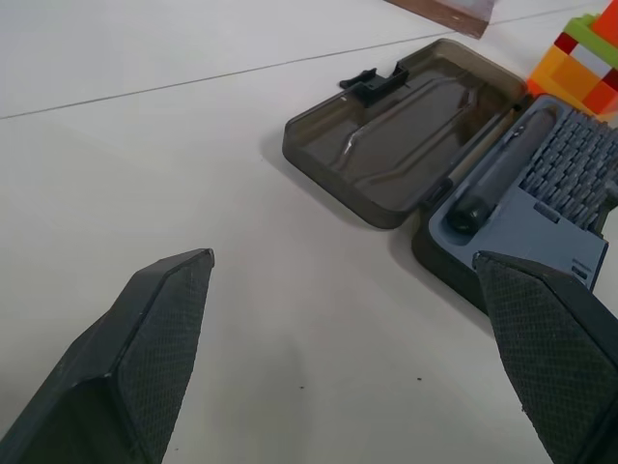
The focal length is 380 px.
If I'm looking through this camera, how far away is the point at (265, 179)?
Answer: About 196 mm.
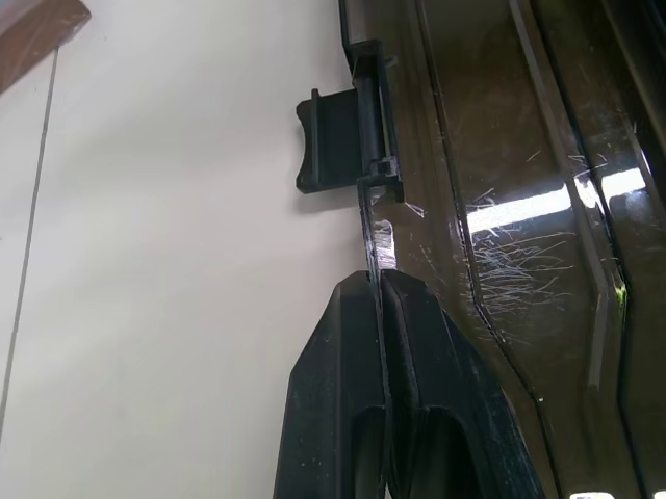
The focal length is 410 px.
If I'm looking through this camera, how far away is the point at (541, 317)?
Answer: About 95 mm.
